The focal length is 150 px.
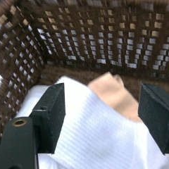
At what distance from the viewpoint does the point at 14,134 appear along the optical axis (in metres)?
0.061

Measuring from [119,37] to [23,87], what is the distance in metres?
0.142

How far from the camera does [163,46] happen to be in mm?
187

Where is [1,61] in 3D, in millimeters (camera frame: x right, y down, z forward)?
(-87, -24, 163)

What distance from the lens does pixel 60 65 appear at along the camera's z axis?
259 mm

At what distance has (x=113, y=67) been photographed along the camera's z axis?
247mm

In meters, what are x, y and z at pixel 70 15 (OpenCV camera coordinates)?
(-0.016, -0.082, 0.183)

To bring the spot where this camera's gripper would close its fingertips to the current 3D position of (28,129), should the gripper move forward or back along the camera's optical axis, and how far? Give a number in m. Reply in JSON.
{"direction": "back", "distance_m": 0.048}

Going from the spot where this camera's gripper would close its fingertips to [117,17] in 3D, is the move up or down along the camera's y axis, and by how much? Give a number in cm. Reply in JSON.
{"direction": "up", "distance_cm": 8.1}

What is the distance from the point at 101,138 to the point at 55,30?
5.89 inches

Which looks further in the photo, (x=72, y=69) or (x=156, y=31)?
(x=72, y=69)

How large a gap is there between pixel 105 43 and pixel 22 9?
11.2cm

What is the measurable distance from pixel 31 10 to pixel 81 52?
0.289ft

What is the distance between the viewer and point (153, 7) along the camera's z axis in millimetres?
148

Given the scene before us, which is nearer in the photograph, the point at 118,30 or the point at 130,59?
the point at 118,30

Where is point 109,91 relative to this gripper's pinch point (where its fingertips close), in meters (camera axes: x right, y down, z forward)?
(0.020, 0.003, 0.085)

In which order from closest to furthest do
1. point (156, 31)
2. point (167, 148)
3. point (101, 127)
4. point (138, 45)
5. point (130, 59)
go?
1. point (167, 148)
2. point (101, 127)
3. point (156, 31)
4. point (138, 45)
5. point (130, 59)

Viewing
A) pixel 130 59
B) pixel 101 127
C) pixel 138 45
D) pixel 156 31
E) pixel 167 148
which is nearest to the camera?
pixel 167 148

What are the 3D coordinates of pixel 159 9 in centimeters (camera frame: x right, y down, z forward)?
(7.4, -7.4, 14.8)

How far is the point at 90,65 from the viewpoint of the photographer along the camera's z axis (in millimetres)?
254

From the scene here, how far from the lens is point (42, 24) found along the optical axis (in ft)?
0.670

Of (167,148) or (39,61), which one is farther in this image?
(39,61)

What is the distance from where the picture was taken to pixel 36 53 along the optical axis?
8.94 inches

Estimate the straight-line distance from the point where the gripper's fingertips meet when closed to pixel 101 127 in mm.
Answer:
52

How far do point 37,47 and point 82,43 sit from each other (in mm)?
67

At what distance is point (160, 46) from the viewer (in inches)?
7.44

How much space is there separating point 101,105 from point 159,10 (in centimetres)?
11.1
